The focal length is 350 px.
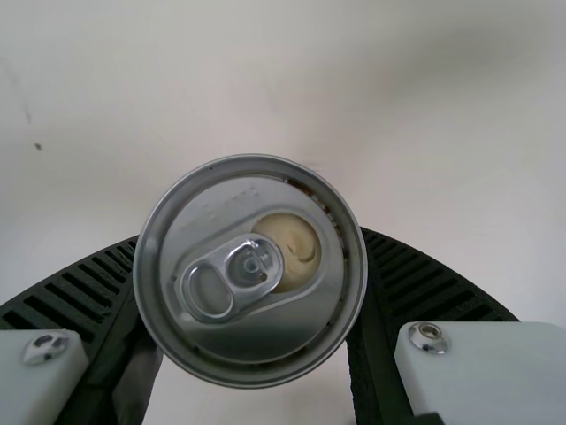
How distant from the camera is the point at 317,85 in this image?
366 millimetres

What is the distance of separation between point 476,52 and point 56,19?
45.6cm

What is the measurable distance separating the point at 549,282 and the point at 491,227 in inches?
3.18

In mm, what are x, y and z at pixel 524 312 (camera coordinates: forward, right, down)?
(346, 245, 107)

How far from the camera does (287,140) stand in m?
0.35

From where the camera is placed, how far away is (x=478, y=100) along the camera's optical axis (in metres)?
0.38

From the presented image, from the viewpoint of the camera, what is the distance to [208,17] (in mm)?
367

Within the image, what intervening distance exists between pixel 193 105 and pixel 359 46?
0.19 meters

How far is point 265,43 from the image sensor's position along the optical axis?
368 millimetres

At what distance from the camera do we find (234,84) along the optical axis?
1.174 feet

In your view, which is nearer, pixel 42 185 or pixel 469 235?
pixel 42 185

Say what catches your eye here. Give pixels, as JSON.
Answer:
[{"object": "purple metal can", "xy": [252, 342]}]

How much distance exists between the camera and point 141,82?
0.35 metres

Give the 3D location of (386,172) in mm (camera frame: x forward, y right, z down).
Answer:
(358, 107, -36)

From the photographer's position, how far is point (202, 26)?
1.197 ft

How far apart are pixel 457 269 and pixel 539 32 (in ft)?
0.98

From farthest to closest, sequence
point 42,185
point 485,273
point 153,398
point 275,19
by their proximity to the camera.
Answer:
point 275,19
point 485,273
point 42,185
point 153,398

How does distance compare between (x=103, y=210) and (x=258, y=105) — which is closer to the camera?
(x=103, y=210)
